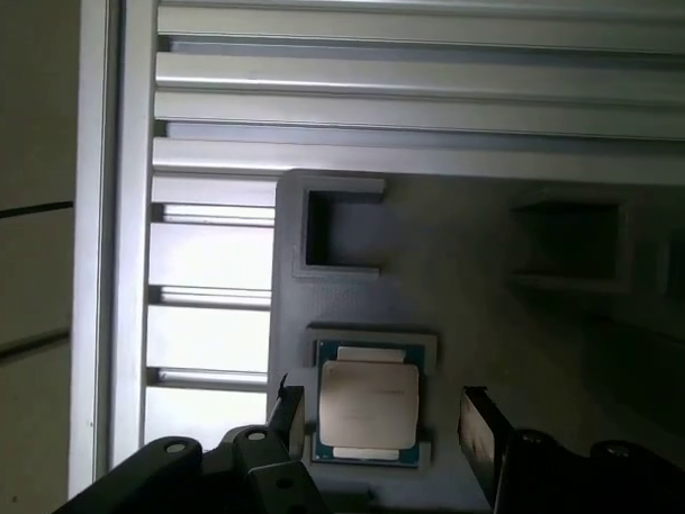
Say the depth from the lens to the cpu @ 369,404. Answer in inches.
~7.4 inches

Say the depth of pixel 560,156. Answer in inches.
~8.1 inches

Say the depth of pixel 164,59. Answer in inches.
~8.3 inches

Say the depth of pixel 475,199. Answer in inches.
~8.0 inches

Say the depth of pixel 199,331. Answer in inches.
~8.4 inches

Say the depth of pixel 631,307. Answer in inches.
~7.9 inches

